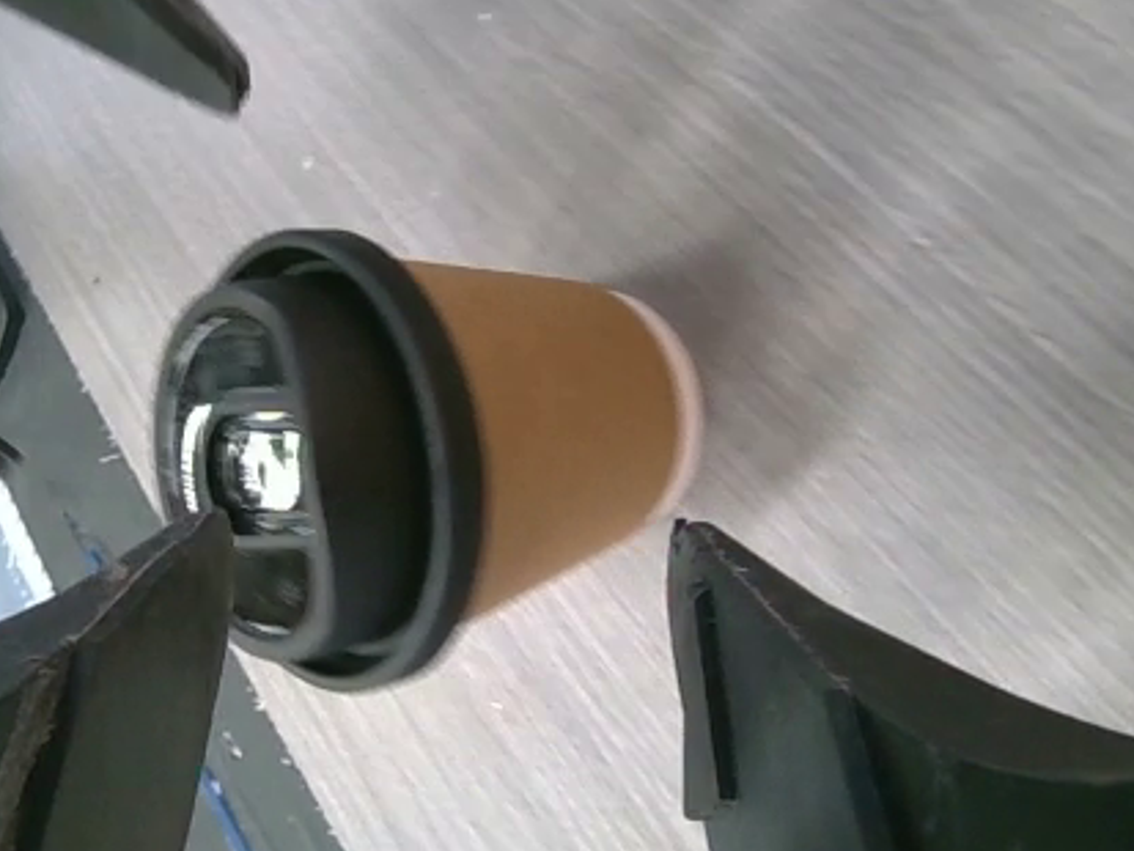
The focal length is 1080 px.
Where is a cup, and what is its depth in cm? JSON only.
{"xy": [418, 440], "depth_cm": 17.8}
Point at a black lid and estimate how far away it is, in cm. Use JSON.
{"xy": [314, 421], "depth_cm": 17.2}
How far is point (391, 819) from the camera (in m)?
0.352
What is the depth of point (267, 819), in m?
0.408
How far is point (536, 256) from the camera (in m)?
0.279
